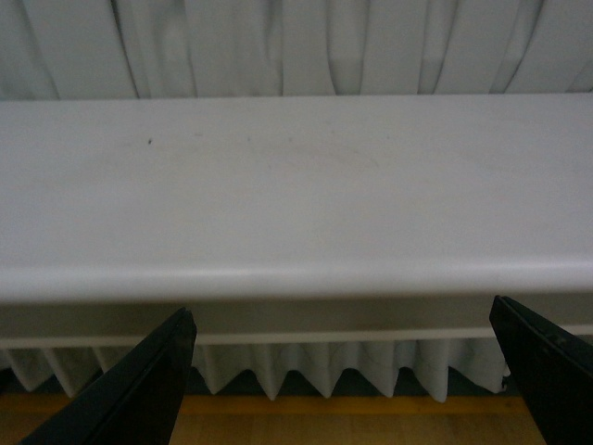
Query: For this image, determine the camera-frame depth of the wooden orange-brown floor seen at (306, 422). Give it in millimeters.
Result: 878 millimeters
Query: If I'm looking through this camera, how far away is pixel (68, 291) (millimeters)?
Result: 255 millimeters
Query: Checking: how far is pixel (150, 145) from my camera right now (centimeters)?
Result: 48.2 centimeters
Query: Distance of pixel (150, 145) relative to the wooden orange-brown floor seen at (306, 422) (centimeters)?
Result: 73.0 centimeters
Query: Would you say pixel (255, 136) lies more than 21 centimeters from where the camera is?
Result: yes
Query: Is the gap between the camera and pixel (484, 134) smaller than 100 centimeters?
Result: yes
